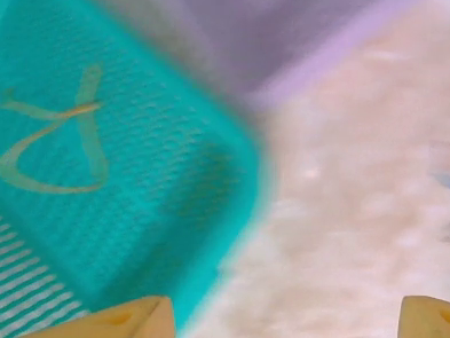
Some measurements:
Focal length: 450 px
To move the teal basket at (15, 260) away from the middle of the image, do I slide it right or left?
left
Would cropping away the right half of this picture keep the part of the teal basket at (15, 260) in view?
yes
